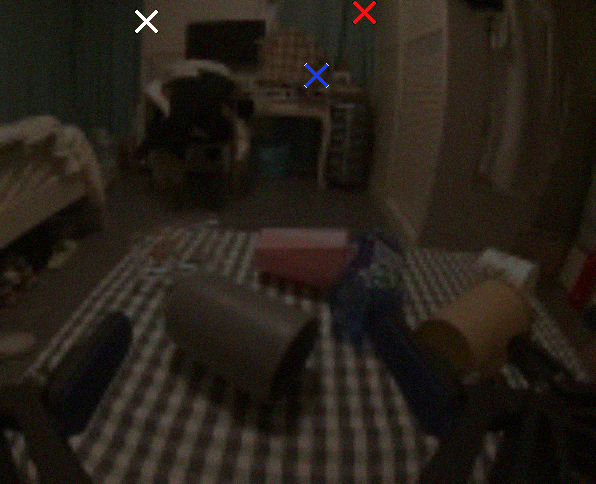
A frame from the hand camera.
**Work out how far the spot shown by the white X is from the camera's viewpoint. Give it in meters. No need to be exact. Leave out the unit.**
2.1

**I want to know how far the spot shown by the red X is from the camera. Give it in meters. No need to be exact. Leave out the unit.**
2.0

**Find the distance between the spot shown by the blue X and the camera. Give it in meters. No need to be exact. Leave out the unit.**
2.2

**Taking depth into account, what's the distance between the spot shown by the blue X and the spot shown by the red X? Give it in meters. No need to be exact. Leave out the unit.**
0.8

